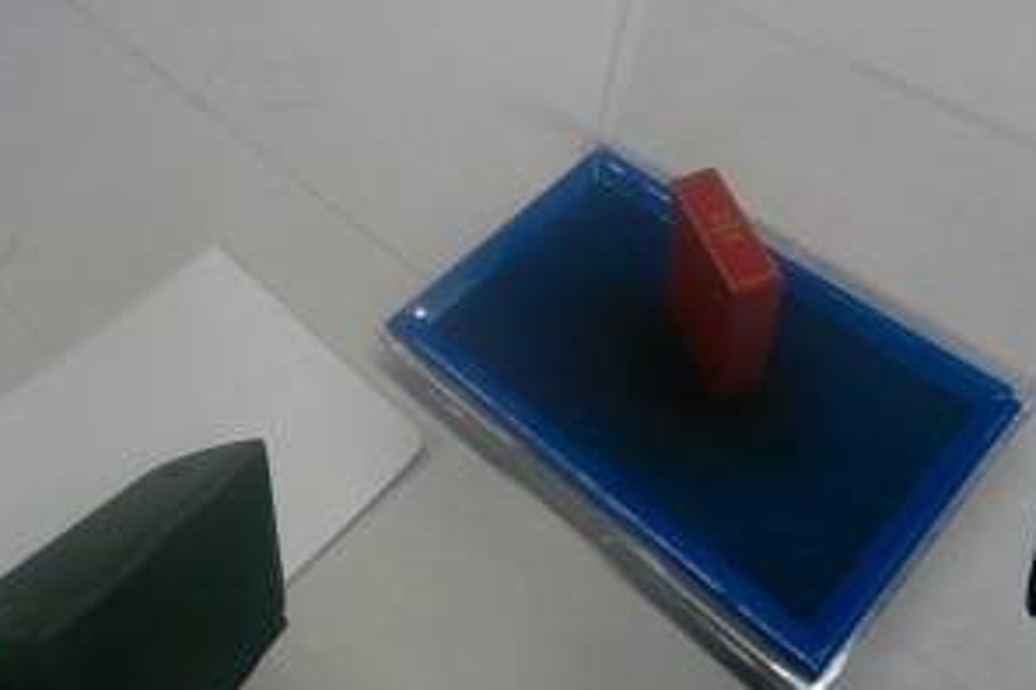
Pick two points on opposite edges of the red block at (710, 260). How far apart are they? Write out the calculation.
Physical size ≈ 4.5 cm
Endpoints: (675, 184), (762, 372)
Apparent size = sqrt((762 - 675)^2 + (372 - 184)^2) = 207 px
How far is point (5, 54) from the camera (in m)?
0.297
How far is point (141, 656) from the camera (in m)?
0.066
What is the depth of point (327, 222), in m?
0.239
